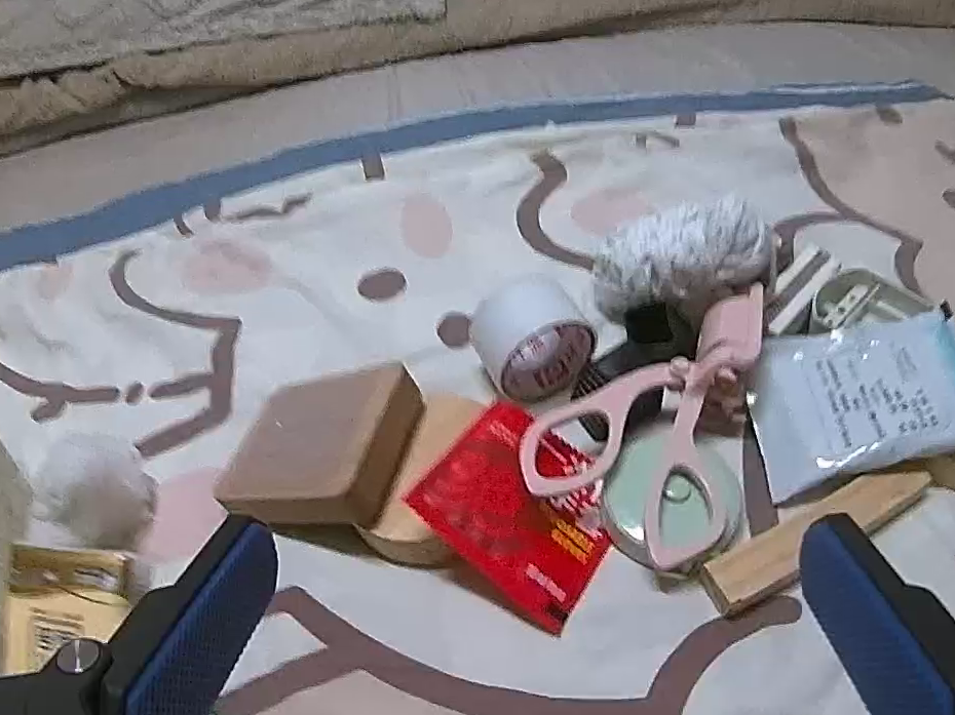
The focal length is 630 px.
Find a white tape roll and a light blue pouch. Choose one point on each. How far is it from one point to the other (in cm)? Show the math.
White tape roll: at (535, 338), depth: about 22.6 cm
Light blue pouch: at (874, 404), depth: about 21.0 cm
Gap across the image: about 12.8 cm
Depth gap = 22.6 - 21.0 = 1.6 cm
Total distance = sqrt(gap across the image^2 + depth gap^2) = sqrt(12.8^2 + 1.6^2) = 12.9 cm
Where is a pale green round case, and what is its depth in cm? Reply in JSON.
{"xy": [674, 497], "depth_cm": 19.4}
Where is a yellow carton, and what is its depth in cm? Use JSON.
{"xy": [58, 604], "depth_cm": 15.6}
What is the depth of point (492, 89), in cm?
52.5
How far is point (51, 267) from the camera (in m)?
0.316
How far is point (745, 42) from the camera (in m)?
0.600
